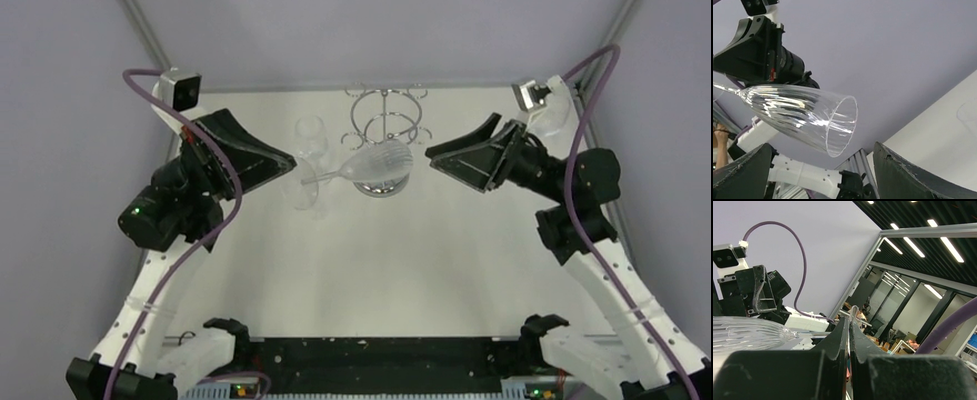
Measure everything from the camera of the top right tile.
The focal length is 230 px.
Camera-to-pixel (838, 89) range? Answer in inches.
~33.3 inches
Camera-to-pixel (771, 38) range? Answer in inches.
~14.1 inches
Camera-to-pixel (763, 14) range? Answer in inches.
~14.9 inches
